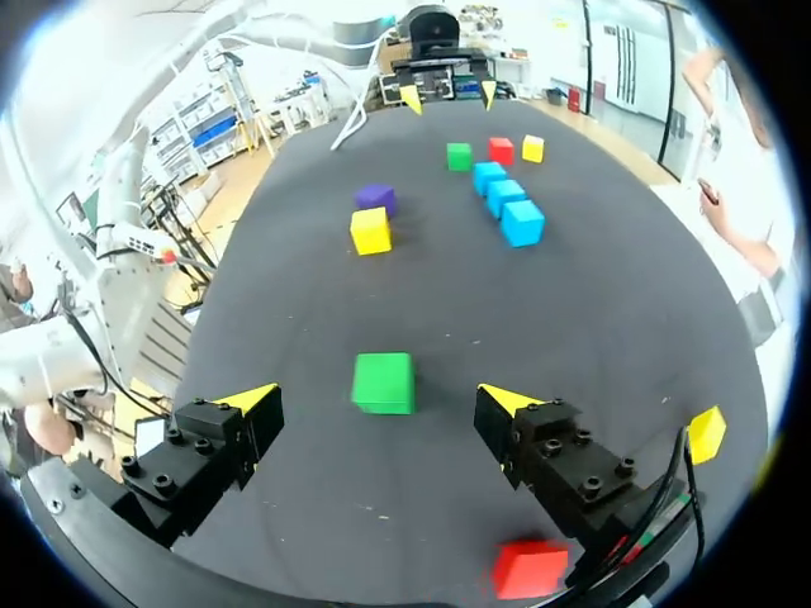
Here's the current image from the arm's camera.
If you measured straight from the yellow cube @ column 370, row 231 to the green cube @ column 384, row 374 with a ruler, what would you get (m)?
0.132 meters
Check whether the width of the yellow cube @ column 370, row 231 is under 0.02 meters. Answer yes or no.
no
